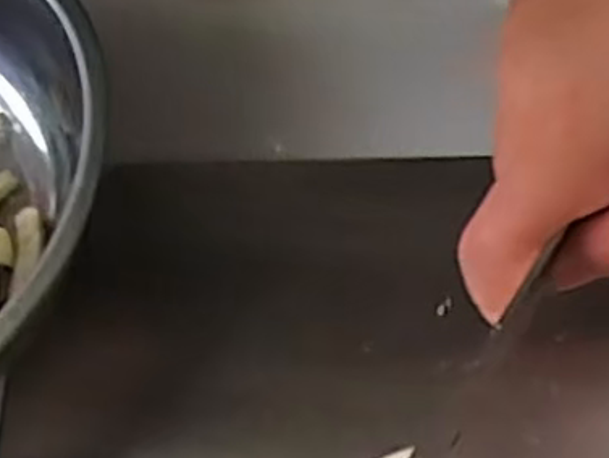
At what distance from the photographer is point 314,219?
0.47 meters

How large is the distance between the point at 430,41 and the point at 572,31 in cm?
25.5

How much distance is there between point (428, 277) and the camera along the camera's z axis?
0.48 meters

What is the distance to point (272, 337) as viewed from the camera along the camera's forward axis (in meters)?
0.49

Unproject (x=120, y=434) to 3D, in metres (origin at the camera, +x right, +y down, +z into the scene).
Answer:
(-0.079, 0.091, 0.492)

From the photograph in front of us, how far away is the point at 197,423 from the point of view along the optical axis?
0.49 meters

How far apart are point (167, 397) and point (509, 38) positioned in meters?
0.27

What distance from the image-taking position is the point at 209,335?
0.49 m

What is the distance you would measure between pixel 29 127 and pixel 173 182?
0.202 feet

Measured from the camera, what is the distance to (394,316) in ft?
1.59

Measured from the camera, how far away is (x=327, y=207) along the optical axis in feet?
1.54

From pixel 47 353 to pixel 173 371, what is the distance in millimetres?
53

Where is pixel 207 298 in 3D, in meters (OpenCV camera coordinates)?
(-0.041, 0.030, 0.484)

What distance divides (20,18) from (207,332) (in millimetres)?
154

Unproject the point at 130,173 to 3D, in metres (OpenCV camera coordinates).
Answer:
(-0.071, -0.024, 0.462)

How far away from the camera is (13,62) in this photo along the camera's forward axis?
0.46 metres

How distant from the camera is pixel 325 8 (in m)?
0.51

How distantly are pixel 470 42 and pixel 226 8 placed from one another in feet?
0.39
